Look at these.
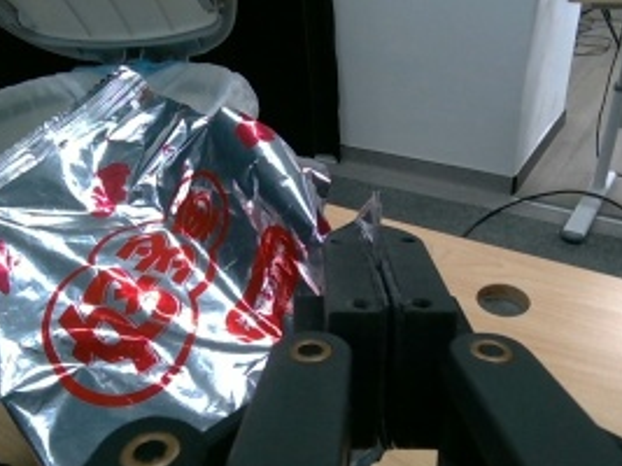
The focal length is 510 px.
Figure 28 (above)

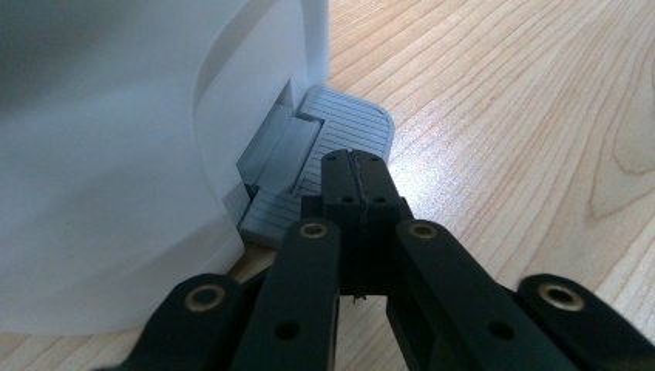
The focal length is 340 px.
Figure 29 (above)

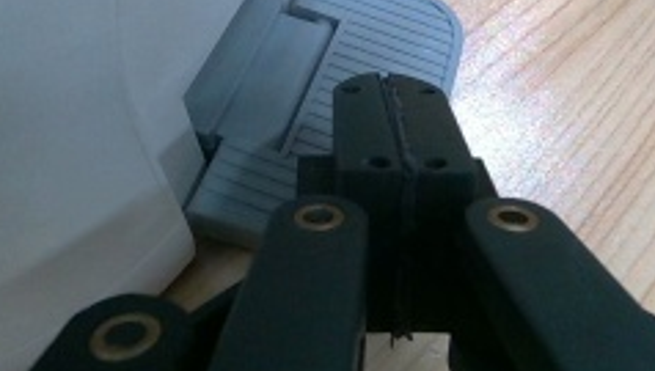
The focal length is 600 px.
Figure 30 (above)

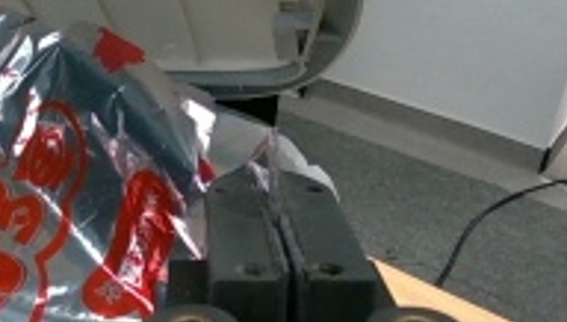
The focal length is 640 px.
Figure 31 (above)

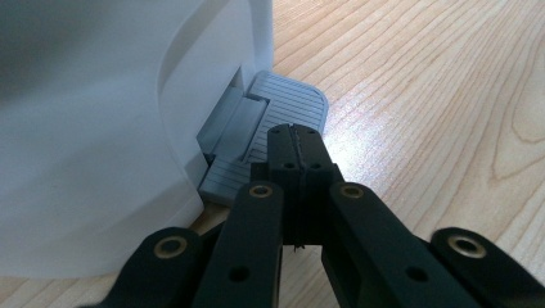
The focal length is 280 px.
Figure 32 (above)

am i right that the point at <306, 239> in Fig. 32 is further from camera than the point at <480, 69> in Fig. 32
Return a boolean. false
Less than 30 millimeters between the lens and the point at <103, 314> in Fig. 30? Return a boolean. false
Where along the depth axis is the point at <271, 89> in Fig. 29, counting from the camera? About 105 millimeters from the camera.
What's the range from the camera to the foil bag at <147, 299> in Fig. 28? That's 115 millimeters.
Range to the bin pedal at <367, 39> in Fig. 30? 126 millimeters.
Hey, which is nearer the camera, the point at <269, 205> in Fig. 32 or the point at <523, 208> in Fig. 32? That would be the point at <269, 205> in Fig. 32.
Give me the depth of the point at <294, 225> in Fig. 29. That's 78 millimeters.
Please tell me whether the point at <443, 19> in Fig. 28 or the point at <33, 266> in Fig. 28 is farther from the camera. I think the point at <443, 19> in Fig. 28.
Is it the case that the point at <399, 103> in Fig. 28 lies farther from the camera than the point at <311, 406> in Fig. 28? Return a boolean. true
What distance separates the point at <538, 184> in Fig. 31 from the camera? It's roughly 1751 millimeters from the lens.
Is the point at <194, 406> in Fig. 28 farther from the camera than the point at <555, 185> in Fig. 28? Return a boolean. false
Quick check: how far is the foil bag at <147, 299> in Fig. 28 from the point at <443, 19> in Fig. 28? Around 1770 millimeters.
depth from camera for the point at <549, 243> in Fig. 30 Roughly 70 millimeters from the viewpoint.
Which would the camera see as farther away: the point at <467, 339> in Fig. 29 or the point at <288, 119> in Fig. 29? The point at <288, 119> in Fig. 29 sits farther back.
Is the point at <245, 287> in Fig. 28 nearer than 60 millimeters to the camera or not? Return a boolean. false
